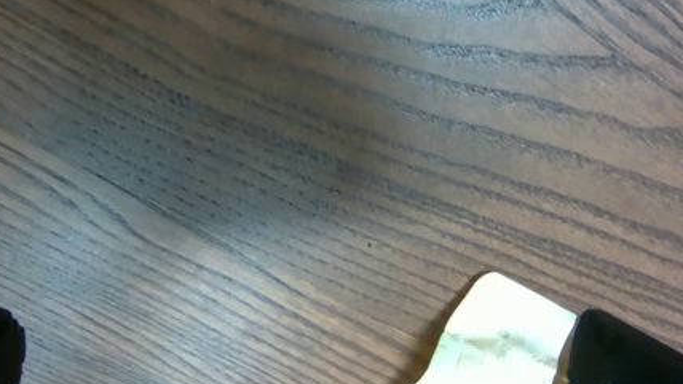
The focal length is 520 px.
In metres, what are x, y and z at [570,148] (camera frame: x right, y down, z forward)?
(0.076, -0.015, 0.181)

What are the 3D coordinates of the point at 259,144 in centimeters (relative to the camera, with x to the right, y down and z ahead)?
(-2.8, -1.6, 17.0)

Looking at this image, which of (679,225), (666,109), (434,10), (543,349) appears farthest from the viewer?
(543,349)

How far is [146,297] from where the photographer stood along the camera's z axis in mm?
192

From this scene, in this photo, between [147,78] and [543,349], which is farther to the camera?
[543,349]

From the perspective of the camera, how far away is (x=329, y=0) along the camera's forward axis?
0.15 m

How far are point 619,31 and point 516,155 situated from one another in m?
0.05

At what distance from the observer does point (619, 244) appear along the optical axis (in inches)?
7.86

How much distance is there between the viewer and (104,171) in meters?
0.17

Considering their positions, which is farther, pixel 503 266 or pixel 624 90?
pixel 503 266

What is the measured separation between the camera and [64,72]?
0.502ft

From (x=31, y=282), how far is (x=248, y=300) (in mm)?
81

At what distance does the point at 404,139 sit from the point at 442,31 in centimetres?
3.7

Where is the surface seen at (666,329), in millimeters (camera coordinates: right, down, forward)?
(126, 53, 219)

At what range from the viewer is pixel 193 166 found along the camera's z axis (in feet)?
0.56

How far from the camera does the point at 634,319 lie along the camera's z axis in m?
0.22

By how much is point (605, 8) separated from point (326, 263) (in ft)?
0.40

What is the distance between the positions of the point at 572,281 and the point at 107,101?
0.18 m

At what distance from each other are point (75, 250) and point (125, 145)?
0.05m

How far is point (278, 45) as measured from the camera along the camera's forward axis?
15.7cm

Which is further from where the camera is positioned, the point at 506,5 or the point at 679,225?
the point at 679,225

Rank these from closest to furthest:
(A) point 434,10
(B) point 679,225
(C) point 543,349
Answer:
(A) point 434,10, (B) point 679,225, (C) point 543,349

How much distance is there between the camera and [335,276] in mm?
195
